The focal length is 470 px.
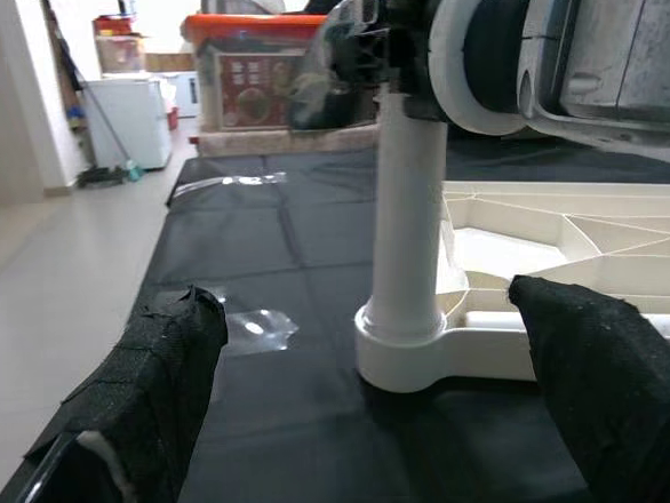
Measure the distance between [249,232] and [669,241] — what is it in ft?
1.27

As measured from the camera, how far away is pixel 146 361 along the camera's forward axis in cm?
7.0

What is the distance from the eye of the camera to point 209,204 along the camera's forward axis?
0.61 m

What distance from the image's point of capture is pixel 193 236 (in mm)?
509

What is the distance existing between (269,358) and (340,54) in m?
0.19

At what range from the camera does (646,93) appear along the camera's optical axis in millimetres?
104

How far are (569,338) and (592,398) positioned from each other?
0.036 feet

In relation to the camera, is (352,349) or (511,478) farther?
(352,349)

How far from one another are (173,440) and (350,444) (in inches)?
6.76

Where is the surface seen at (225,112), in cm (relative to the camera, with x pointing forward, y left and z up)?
(123.7, 28.7, 36.6)

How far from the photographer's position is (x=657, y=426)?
6.0cm

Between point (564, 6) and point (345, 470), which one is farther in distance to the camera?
point (345, 470)

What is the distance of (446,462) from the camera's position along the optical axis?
217 mm

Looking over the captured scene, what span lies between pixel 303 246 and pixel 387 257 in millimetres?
248

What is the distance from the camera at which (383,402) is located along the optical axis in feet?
0.84

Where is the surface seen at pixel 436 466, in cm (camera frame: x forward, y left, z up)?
(21.4, -4.7, -10.0)

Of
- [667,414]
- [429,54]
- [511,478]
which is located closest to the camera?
[667,414]

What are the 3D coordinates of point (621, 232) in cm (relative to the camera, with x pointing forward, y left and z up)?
(38.9, -24.1, 1.6)

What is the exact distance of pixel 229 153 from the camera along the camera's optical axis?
122.6cm

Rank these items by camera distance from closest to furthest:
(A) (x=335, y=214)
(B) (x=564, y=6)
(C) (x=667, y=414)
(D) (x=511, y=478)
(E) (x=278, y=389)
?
(C) (x=667, y=414), (B) (x=564, y=6), (D) (x=511, y=478), (E) (x=278, y=389), (A) (x=335, y=214)

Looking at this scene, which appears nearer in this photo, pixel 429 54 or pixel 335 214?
pixel 429 54

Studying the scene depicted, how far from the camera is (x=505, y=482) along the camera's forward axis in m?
0.20

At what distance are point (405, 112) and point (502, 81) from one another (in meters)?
0.06
